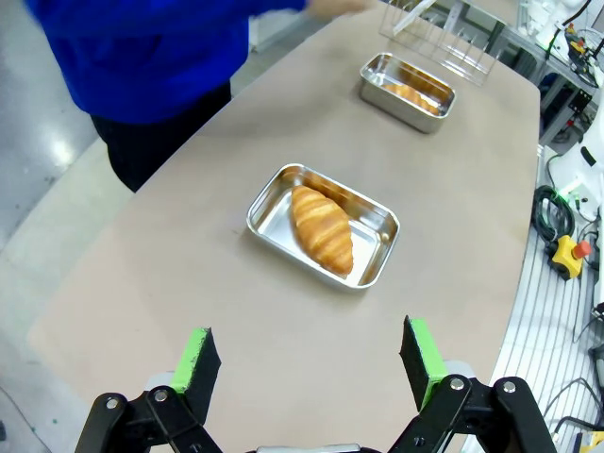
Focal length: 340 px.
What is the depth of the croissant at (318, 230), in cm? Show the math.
Actual size ≈ 7.1 cm
Edge pixels: (296, 235), (348, 225)
Size in pixels = √((348 - 296)² + (235 - 225)²) = 53 px
Distance from the camera = focal length × actual size / size in pixels = 340 × 7.1 / 53 = 45.5 cm
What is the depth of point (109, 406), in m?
0.085
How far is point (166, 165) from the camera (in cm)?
51.4
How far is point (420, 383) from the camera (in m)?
0.108
